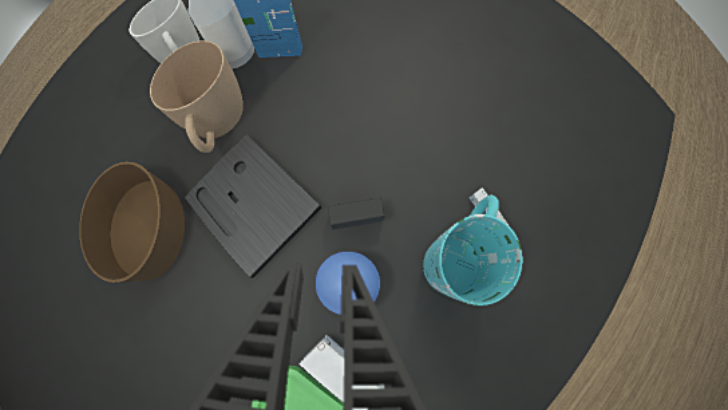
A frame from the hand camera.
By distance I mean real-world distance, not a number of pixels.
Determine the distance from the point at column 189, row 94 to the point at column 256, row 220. 21cm
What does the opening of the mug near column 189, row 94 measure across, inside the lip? 9cm
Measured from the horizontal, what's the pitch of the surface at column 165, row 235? 86°
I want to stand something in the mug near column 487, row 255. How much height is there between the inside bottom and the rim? 9cm
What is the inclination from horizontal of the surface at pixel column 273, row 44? 90°
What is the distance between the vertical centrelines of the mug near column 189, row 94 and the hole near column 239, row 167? 10cm
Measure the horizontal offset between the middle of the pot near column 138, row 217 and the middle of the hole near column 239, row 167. 16cm
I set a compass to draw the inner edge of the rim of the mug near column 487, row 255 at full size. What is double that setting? 7cm
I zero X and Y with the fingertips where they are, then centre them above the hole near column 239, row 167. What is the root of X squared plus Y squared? 17cm
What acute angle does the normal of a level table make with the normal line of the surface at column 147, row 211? 0°
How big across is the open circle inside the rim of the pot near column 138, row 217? 14cm
